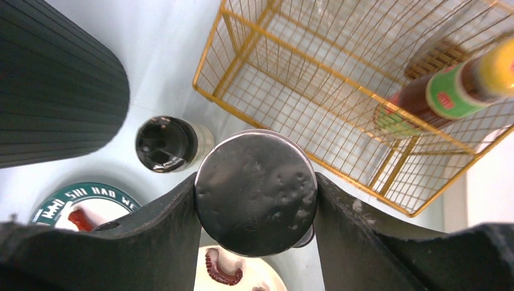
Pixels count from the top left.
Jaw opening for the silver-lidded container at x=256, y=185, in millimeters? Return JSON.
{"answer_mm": 53}
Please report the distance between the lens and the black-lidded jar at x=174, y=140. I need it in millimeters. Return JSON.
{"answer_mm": 270}
